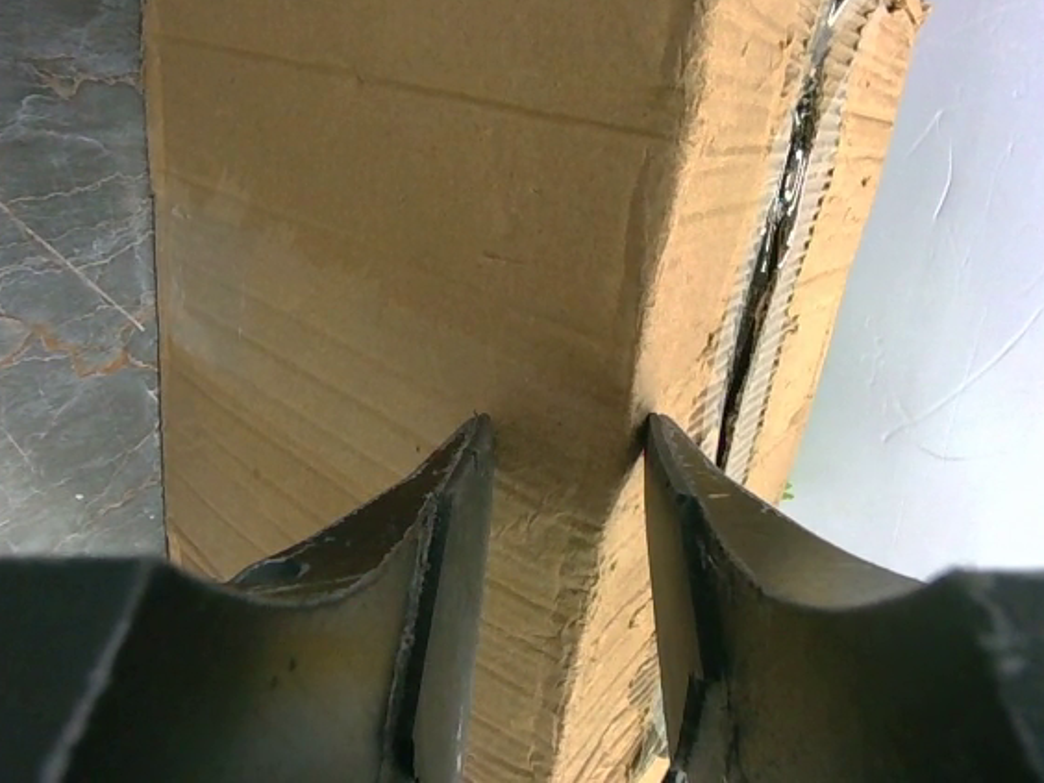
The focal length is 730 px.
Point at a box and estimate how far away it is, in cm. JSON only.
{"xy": [480, 139], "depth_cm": 13.6}
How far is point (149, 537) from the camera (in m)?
0.256
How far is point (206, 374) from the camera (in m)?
0.218
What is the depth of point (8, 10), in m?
0.176
